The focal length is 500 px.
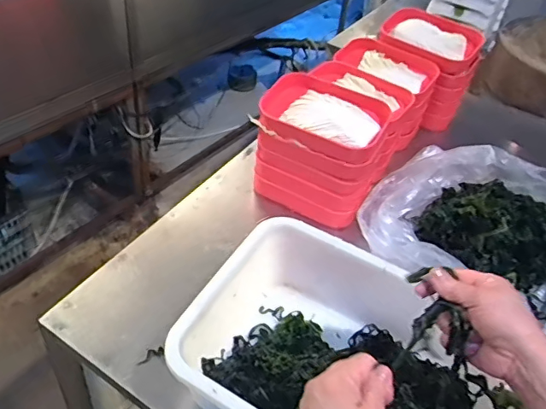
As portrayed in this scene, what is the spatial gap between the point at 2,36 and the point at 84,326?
128.9cm

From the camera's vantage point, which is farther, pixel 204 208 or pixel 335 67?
pixel 335 67

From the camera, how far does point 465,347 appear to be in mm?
479

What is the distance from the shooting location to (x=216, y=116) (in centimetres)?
207.6

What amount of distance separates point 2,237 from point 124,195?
0.391 m

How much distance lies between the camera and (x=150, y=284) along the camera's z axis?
0.709m

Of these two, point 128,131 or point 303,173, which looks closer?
point 303,173

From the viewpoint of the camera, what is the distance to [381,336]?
0.656 metres

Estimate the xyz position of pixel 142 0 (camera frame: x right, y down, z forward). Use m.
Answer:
(-0.440, -0.686, 1.635)

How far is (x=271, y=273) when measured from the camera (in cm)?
70.4

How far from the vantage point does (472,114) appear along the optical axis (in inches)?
44.90

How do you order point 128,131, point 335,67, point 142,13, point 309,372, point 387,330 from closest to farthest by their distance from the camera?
1. point 309,372
2. point 387,330
3. point 335,67
4. point 128,131
5. point 142,13

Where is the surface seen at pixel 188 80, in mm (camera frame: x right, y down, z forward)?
(-397, -581, 2304)

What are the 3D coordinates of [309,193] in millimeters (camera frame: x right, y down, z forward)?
(57, -18, 793)

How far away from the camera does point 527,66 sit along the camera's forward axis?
107.3cm

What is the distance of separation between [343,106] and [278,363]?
1.284 feet

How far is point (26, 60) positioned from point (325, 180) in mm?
1273

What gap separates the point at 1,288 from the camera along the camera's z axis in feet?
4.803

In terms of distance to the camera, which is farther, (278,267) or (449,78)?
(449,78)

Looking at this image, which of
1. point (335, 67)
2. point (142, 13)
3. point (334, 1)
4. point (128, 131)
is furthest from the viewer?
point (334, 1)

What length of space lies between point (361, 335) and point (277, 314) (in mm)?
114

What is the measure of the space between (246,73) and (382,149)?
5.228ft

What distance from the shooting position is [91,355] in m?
0.617
